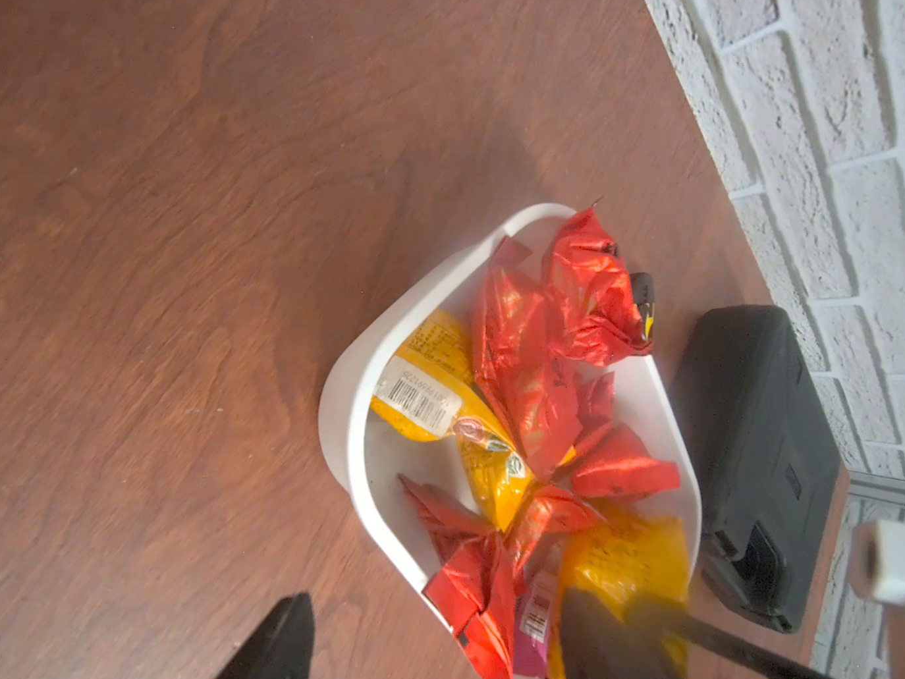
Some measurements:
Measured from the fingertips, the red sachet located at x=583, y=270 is 13.7 centimeters away.
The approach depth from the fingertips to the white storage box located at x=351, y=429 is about 5.7 centimeters.
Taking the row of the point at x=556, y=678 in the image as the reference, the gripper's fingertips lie above it.
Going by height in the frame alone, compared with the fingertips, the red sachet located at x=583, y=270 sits higher.
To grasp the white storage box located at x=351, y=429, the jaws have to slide left.
